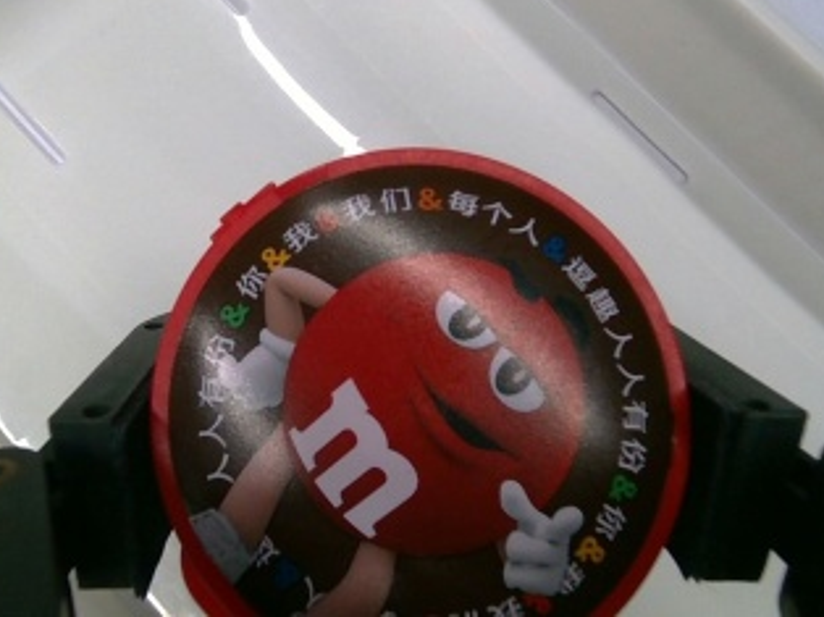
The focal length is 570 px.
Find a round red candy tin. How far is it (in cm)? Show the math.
Position in the image: (421, 400)
Endpoints: (156, 382), (683, 382)
Apparent size = 683 - 156 = 527 px
Physical size ≈ 5.5 cm
Distance from the camera = focal length * physical size / apparent size = 570 * 5.5 / 527 = 5.9 cm
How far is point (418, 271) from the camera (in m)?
0.060
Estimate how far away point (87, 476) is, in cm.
6.1
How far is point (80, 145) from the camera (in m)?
0.150
